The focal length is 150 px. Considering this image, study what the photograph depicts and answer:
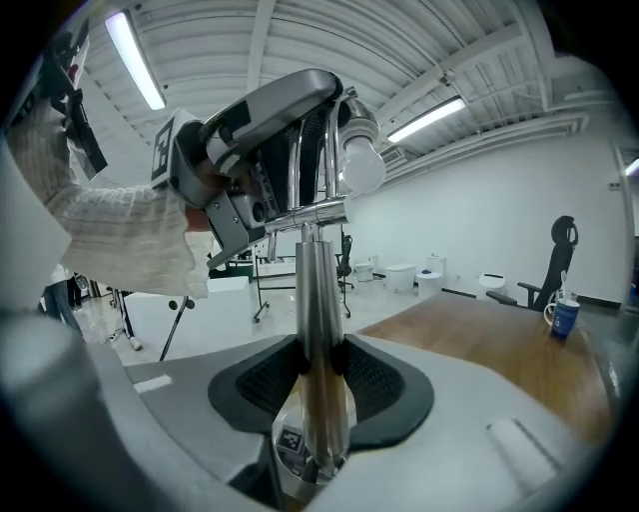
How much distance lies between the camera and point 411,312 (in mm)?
437

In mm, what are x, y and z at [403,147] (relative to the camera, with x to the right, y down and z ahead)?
(1560, -2058, 2222)

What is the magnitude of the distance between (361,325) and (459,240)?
2.124 metres

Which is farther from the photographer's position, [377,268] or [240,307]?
[377,268]

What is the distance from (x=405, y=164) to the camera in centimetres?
242.9

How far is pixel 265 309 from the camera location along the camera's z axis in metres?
2.227

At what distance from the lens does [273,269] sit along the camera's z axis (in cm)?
400.0

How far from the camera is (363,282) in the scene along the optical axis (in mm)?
3515

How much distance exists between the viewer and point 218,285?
1.477 m

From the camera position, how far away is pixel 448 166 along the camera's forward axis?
6.307 feet

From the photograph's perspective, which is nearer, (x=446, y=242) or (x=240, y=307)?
(x=240, y=307)

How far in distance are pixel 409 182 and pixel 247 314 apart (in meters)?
3.704

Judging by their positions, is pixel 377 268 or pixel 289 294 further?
pixel 377 268

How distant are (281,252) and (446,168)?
10.304ft

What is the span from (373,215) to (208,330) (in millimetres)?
4103

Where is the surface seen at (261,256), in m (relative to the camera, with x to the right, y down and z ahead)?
(-0.772, -0.024, 1.909)

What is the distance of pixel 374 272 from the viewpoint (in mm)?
3920
